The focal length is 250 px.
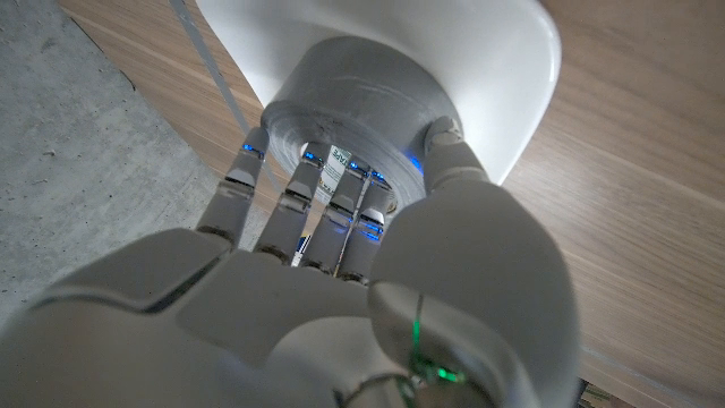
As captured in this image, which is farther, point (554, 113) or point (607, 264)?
point (607, 264)

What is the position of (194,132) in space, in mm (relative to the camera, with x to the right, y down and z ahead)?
(-288, -127, 443)

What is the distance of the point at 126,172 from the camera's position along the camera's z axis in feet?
1.432

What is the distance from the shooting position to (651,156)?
131 mm

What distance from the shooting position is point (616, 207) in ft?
0.548

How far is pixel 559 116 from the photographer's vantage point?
13.5 cm

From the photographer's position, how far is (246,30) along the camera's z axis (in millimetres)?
169

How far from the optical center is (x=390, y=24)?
0.392ft

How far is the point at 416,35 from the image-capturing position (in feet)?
0.388

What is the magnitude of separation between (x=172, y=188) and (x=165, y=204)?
1.41 inches

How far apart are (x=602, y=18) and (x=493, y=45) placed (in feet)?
0.124

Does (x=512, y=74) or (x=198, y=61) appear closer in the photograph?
(x=512, y=74)

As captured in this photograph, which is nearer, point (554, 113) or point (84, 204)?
point (554, 113)

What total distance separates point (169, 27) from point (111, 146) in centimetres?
28.1

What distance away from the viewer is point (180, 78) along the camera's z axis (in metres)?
0.302

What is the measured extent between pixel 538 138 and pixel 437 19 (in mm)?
92

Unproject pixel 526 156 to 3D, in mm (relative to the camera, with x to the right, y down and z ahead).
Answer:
(112, -33, 167)
